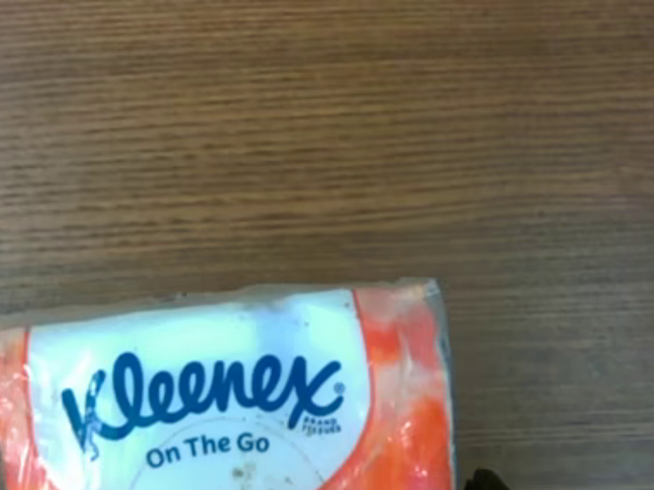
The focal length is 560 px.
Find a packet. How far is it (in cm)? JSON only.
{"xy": [220, 425], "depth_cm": 6.5}
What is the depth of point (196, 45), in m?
0.169
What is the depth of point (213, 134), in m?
0.171
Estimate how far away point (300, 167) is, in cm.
17.2
